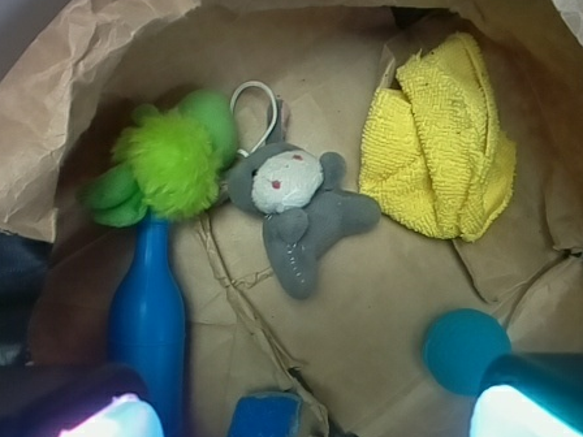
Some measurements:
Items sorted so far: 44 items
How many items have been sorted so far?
So far, 44 items have been sorted.
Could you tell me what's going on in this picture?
The camera looks down on a few items lying on crumpled brown paper. There is a grey plush toy in the middle, with a fuzzy green toy, a blue bottle-shaped object, a yellow cloth and a teal ball around it. The gripper's fingers show at the bottom corners.
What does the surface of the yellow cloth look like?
It has a nubby, looped texture like terry or microfiber.
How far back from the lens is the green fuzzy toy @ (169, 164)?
16.1cm, roughly.
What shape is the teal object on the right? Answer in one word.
Round
